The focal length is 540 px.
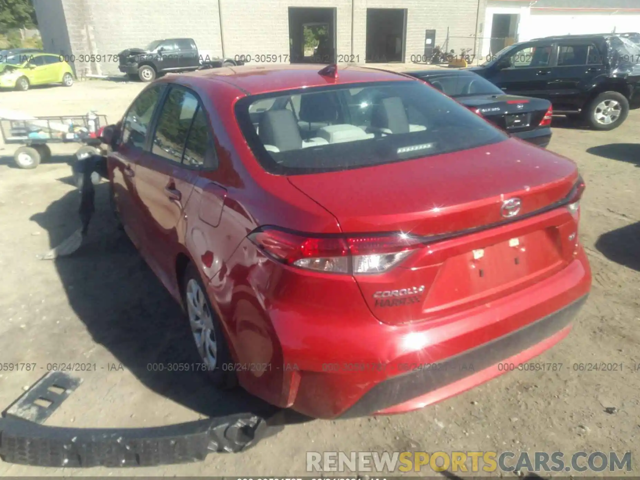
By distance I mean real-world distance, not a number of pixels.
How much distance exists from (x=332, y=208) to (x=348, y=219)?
95mm

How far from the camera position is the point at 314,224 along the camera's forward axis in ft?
6.68

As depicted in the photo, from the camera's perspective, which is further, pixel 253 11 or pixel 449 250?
pixel 253 11

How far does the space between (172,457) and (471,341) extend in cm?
150

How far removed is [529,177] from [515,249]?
32cm

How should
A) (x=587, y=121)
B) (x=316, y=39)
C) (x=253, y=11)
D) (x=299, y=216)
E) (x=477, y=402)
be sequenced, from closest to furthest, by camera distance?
(x=299, y=216) < (x=477, y=402) < (x=587, y=121) < (x=253, y=11) < (x=316, y=39)

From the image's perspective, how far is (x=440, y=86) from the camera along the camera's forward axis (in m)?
8.03

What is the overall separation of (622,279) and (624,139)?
6658 mm

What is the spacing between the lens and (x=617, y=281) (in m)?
4.14

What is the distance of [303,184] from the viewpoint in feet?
7.46

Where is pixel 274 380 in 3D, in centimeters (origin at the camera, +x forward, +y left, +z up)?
(228, 19, -60)

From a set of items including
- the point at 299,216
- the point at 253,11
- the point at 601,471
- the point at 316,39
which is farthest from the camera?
the point at 316,39

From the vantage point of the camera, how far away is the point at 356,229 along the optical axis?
2.02 m

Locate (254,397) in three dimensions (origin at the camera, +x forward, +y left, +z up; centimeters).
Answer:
(298, 37, -88)

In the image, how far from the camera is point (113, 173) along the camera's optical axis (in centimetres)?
456

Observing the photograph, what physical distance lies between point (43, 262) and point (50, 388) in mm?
2123

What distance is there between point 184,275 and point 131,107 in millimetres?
1907

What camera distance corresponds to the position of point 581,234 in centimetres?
503

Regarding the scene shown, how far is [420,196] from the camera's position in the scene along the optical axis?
2.14 meters

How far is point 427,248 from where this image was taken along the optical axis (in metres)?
2.08

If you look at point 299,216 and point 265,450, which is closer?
point 299,216

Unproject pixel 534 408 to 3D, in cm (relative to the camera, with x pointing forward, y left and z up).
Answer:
(285, -113, -89)
